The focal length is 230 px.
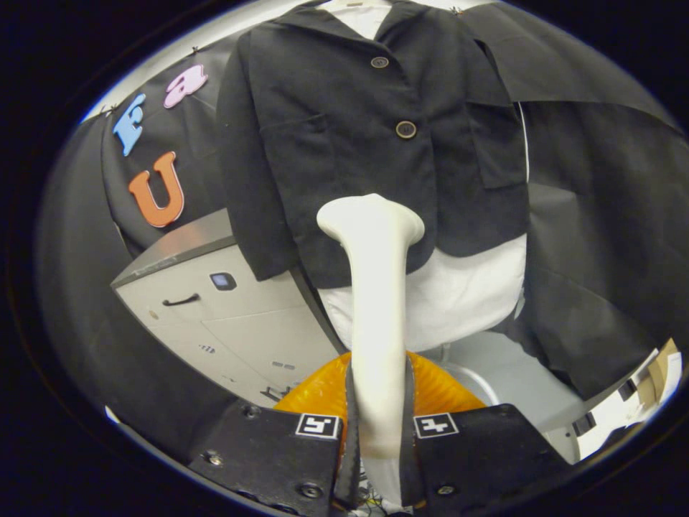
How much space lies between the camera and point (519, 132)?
0.215 m

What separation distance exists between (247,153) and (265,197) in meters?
0.071

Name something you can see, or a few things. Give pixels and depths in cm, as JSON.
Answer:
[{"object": "grey cabinet", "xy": [232, 316], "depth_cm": 39.4}, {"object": "garment steamer", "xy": [376, 308], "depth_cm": 12.6}, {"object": "black jacket", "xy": [361, 136], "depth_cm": 23.1}, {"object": "white shirt", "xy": [448, 294], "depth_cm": 31.6}]

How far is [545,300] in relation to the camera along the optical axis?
2.378 ft

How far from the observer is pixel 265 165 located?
0.818 ft

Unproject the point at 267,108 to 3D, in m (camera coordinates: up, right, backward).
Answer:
(0.207, -0.105, -0.211)

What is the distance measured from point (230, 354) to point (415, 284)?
1.541ft

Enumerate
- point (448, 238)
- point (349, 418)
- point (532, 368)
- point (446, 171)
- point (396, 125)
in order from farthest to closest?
point (532, 368) > point (448, 238) > point (446, 171) > point (396, 125) > point (349, 418)

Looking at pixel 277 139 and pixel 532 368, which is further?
pixel 532 368

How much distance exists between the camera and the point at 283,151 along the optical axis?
234mm

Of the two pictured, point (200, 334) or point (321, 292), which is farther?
point (200, 334)

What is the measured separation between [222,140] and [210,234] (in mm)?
198

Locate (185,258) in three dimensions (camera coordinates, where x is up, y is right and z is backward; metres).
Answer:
(0.002, -0.276, -0.325)

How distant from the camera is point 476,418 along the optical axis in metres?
0.053

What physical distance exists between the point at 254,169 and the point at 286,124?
0.240 feet

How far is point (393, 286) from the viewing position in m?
0.133

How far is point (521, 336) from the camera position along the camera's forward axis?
0.930 meters

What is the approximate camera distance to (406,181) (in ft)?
0.808
